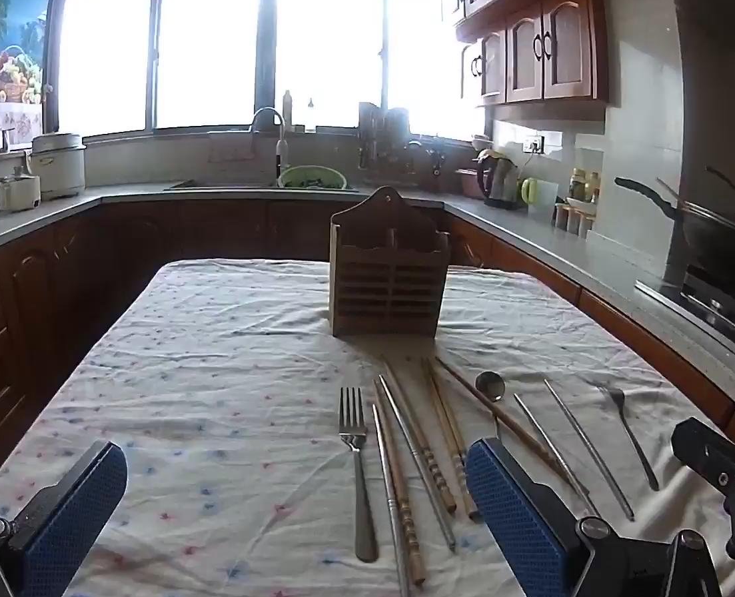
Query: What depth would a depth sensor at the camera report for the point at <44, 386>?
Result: Approximately 1.03 metres.
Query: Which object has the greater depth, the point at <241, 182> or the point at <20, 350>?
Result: The point at <241, 182> is more distant.
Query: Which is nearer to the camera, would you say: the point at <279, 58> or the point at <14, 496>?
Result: The point at <14, 496> is closer to the camera.
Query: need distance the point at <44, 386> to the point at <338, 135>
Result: About 1.77 metres apart.
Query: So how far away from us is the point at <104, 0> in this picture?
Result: About 1.62 metres.
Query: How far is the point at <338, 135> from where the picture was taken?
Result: 2.02 metres from the camera.
